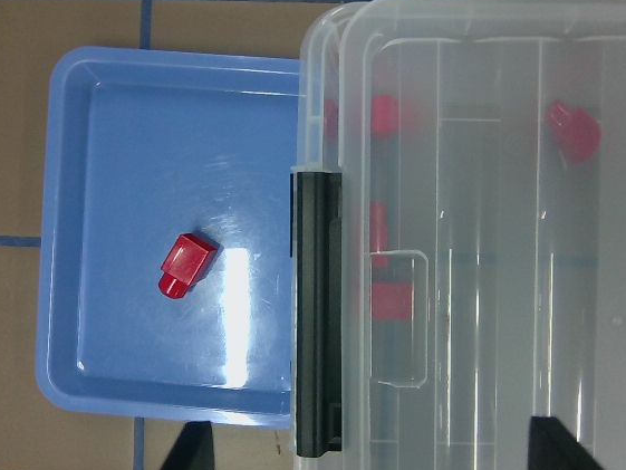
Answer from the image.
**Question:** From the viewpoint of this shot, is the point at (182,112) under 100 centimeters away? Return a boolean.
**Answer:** true

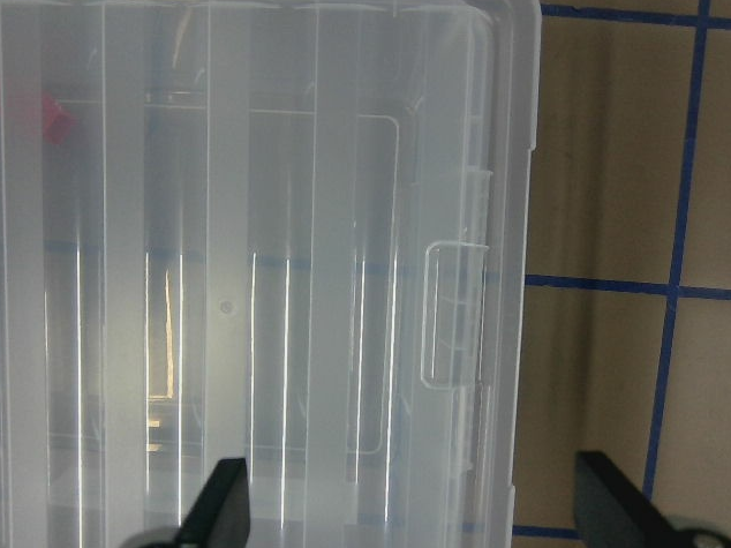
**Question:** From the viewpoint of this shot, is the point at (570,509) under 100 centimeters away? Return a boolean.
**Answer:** true

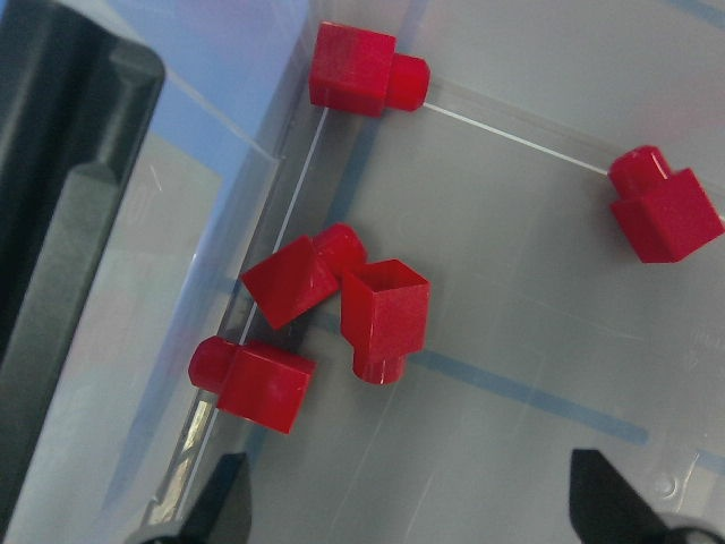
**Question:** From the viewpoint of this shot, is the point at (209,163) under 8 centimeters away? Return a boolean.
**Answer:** false

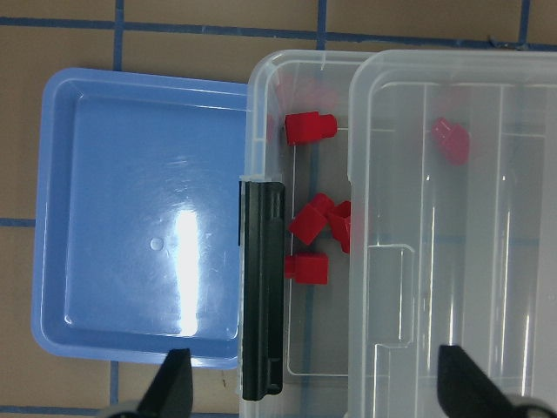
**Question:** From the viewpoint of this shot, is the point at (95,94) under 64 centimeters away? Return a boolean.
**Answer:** true

